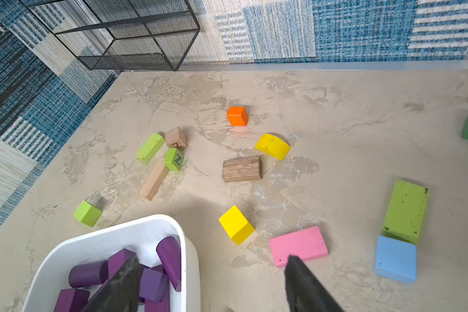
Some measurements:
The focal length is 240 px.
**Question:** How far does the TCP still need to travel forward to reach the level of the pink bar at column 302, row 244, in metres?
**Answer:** About 0.134 metres

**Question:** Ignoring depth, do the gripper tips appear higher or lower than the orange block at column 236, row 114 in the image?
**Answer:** Lower

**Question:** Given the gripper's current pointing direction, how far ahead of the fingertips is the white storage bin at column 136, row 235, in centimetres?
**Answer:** About 19.0 centimetres

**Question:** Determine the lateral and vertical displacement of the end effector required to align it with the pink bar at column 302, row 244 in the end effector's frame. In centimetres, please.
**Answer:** Right by 10.2 centimetres, then down by 13.9 centimetres

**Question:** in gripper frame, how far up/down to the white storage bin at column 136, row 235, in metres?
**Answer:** Down by 0.189 metres

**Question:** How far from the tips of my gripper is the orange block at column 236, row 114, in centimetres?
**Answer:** About 33.5 centimetres

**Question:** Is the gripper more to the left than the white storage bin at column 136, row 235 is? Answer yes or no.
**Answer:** No

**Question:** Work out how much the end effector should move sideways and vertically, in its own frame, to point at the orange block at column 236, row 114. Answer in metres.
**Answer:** Right by 0.038 metres, then down by 0.063 metres

